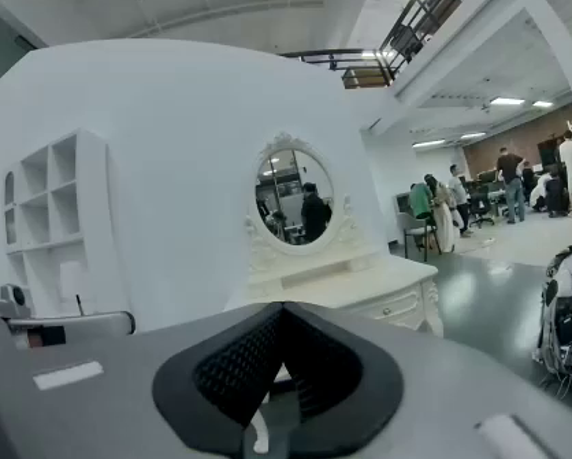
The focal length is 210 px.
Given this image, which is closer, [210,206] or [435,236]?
[210,206]

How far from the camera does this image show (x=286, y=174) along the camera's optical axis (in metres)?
1.187

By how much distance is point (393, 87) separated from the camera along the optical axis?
2.583m

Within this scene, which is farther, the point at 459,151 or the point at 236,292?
the point at 459,151

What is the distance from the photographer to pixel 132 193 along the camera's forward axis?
1.064 m

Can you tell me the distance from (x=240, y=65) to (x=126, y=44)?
1032mm

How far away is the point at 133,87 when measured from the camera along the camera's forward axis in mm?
1015

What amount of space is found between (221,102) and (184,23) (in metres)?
4.291

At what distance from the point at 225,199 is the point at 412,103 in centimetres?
314.1

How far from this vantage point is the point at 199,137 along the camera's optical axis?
1.076 metres

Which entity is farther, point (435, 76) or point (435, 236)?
point (435, 236)

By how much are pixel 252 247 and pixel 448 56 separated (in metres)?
2.951

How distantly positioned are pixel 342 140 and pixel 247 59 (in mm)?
847

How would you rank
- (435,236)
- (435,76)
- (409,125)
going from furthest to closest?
(409,125) → (435,236) → (435,76)

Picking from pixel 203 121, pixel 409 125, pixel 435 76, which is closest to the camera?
pixel 203 121

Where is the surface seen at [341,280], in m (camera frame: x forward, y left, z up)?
(1.005, -0.271, -0.253)

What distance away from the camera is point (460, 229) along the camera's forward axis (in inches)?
142.09

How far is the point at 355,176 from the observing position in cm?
115.7

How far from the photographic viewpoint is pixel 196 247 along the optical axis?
1.110 metres

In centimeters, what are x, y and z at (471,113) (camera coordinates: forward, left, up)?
(317.1, -414.1, 239.8)

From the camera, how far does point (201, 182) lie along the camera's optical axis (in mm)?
1093

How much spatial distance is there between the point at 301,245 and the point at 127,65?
178.5 cm

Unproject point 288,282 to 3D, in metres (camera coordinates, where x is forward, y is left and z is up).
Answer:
(1.073, -0.011, -0.278)
